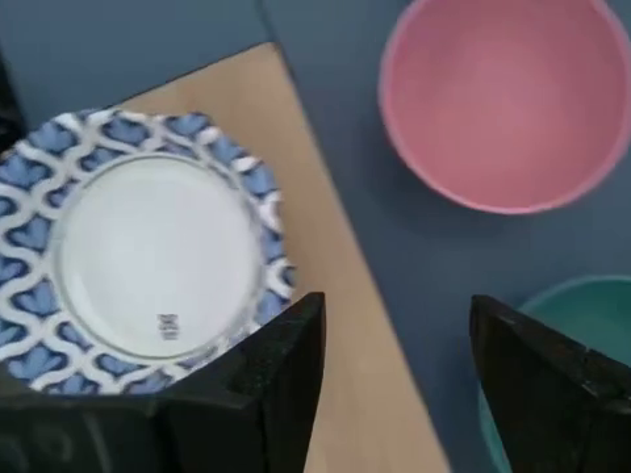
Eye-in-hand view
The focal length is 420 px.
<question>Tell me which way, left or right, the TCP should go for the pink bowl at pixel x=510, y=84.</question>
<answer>right</answer>
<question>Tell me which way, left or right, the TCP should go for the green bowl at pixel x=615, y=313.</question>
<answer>right</answer>
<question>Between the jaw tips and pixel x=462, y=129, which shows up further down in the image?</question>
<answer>the jaw tips</answer>
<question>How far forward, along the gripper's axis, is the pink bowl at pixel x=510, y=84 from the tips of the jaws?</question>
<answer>23.0 cm</answer>
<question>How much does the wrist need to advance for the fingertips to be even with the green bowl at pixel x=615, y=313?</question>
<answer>16.0 cm</answer>
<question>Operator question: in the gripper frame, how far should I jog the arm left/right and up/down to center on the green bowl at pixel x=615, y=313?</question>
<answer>16.8 cm right, 9.5 cm down</answer>
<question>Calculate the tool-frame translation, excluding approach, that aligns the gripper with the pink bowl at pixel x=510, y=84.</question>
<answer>9.9 cm right, 5.4 cm up</answer>
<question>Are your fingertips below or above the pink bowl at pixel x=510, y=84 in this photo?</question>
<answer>below</answer>
